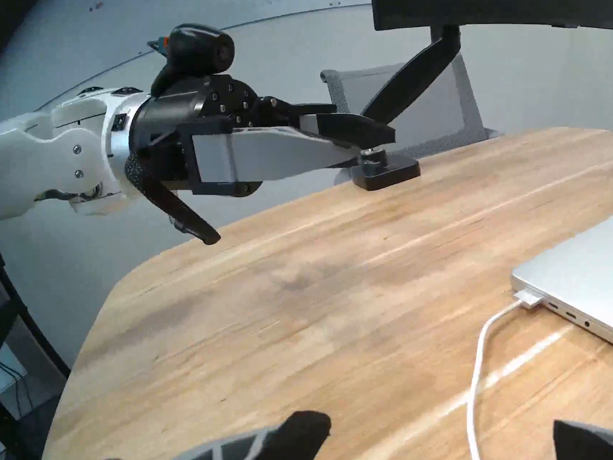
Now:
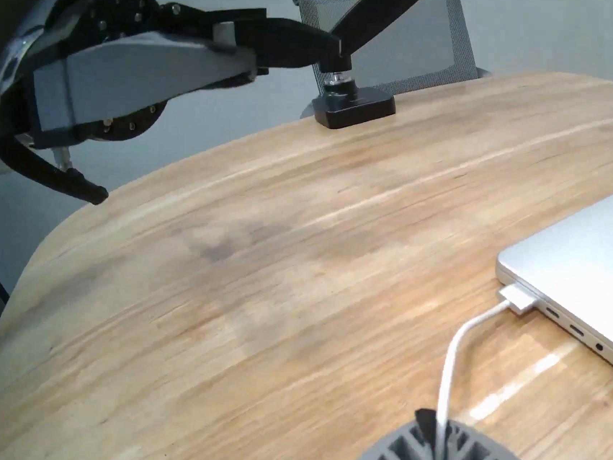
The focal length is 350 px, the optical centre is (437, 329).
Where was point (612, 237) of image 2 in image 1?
[596, 253]
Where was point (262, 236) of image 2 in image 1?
[331, 272]
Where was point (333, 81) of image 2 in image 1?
[368, 152]
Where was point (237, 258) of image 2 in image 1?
[314, 288]
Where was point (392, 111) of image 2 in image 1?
[418, 173]
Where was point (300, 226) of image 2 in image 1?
[359, 264]
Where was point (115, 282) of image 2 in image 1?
[210, 309]
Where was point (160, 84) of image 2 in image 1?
[298, 162]
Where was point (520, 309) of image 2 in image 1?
[530, 305]
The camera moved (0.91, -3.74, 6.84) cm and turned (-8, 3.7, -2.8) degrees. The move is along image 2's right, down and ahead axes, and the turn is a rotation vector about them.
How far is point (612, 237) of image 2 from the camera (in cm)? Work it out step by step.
In image 1: (596, 253)
Lens distortion: too large to triangulate
Estimated depth ≈ 19.8 cm
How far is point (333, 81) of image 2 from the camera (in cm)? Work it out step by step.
In image 1: (368, 152)
Lens distortion: too large to triangulate
Estimated depth ≈ 43.2 cm
